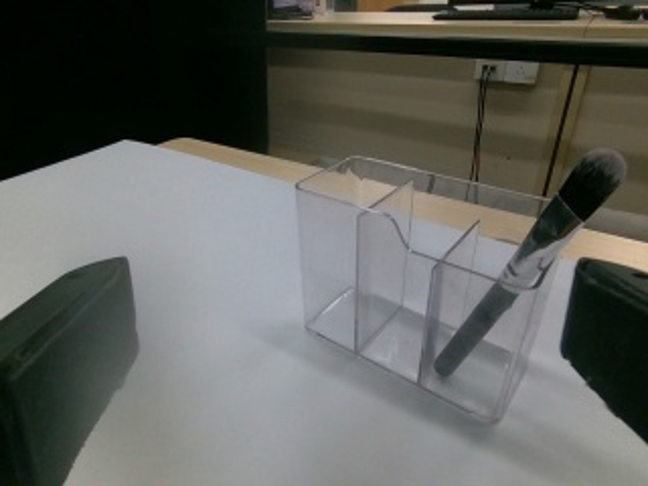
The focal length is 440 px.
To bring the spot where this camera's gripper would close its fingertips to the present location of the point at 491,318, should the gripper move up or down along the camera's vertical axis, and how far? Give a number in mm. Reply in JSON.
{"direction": "down", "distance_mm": 25}

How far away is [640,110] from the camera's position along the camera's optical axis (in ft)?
3.889

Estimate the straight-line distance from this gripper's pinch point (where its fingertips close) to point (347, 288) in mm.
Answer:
132

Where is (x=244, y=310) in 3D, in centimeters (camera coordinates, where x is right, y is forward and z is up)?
(-5.5, 30.2, -4.7)

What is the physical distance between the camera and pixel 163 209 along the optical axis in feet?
1.436

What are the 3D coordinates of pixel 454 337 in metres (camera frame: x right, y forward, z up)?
(0.062, 0.210, -0.045)

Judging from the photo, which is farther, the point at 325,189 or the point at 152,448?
the point at 325,189

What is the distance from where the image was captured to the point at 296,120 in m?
1.748

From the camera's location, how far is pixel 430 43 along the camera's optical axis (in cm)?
100.9

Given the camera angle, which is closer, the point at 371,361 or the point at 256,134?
the point at 371,361

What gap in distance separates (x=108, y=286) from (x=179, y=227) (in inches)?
13.57

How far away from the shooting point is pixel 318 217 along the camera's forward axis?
0.233m

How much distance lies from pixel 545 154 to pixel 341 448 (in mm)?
1366

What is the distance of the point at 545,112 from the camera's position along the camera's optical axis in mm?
1294

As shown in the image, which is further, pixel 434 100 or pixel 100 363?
pixel 434 100

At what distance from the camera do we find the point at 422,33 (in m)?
1.055

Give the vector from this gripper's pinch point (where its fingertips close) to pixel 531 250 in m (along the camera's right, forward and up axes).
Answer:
(0.084, 0.078, 0.005)

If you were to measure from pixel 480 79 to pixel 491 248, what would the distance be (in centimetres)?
124.7

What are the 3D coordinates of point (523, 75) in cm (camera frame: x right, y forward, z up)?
(56.8, 126.7, 47.7)

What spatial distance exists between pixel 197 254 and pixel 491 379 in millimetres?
248

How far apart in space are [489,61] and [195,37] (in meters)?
0.895

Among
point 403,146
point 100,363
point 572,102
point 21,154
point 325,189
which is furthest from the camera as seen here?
point 403,146

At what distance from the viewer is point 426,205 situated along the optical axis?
0.845 ft

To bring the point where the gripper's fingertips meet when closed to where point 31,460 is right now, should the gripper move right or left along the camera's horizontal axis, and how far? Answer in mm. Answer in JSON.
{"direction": "left", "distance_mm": 45}

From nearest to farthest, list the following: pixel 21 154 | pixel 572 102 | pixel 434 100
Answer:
pixel 21 154 < pixel 572 102 < pixel 434 100

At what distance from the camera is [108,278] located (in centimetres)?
7.8
